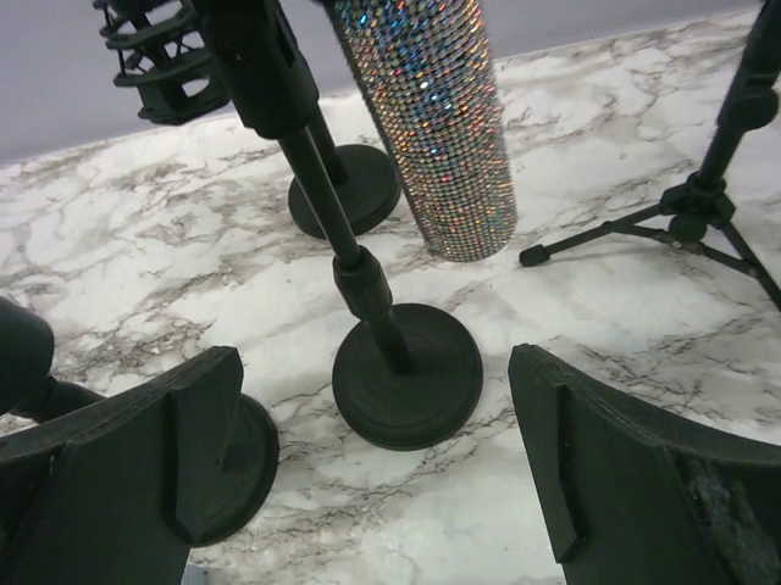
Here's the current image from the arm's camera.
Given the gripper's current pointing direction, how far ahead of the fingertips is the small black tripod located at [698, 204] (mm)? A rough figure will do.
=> 157mm in the pointing direction.
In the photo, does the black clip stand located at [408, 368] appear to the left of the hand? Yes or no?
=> no
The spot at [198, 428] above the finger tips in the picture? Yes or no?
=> No.
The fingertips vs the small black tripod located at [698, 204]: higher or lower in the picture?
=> In the picture, the fingertips appear lower than the small black tripod located at [698, 204].
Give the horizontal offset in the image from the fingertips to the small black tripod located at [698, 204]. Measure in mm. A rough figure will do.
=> Looks like 202mm to the right.
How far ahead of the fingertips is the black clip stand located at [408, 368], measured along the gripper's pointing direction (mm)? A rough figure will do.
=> Still 95mm.
